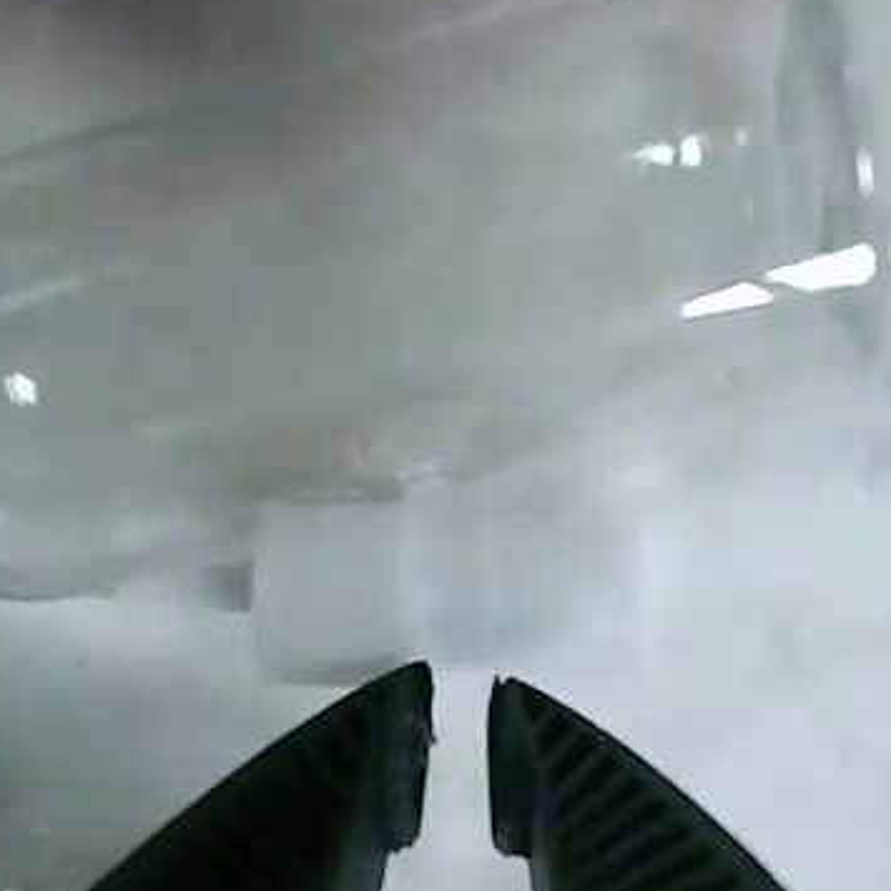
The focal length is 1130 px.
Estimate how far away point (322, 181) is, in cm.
13.0
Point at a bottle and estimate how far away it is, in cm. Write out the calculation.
Pixel: (473, 229)
Endpoints: (259, 49), (406, 490)
Apparent span = sqrt((406 - 259)^2 + (490 - 49)^2) = 465 px
Physical span ≈ 5.2 cm
Distance from the camera = focal length * physical span / apparent span = 1130 * 5.2 / 465 = 12.6 cm
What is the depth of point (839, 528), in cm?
14.3
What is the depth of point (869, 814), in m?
0.159
